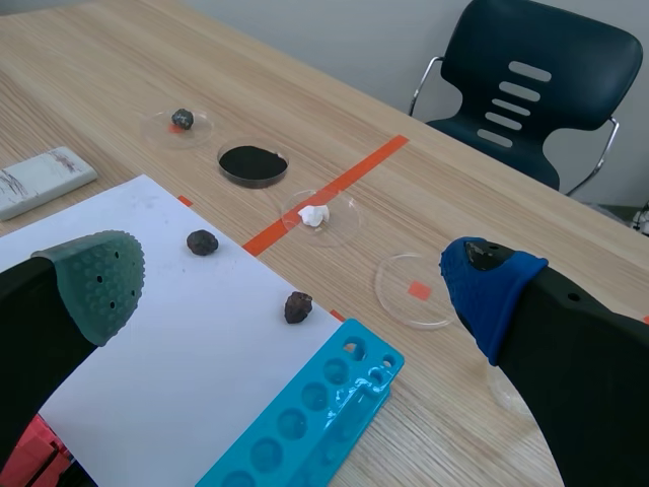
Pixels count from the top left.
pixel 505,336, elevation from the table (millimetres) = 242
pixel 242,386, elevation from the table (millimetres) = 0
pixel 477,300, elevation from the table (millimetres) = 243
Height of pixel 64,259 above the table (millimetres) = 248
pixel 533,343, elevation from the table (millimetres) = 250
